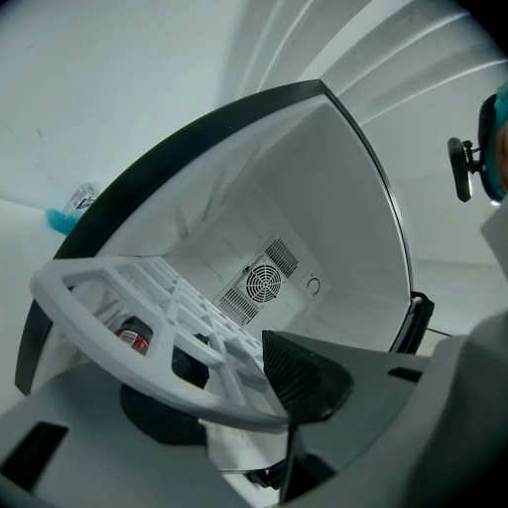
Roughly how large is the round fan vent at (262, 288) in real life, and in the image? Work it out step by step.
Physical span ≈ 8.2 cm
Edges: (262, 264), (262, 302)
Span in pixels = 302 - 264 = 38 px
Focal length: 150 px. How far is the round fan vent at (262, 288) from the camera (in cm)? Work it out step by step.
Distance = focal length * physical span / span in pixels = 150 * 8.2 / 38 = 32.4 cm
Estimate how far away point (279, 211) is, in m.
0.292
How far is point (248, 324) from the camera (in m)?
0.305
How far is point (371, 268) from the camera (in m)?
0.211
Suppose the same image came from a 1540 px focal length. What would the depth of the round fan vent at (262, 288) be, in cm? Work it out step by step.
Distance = focal length * physical span / span in pixels = 1540 * 8.2 / 38 = 332.3 cm
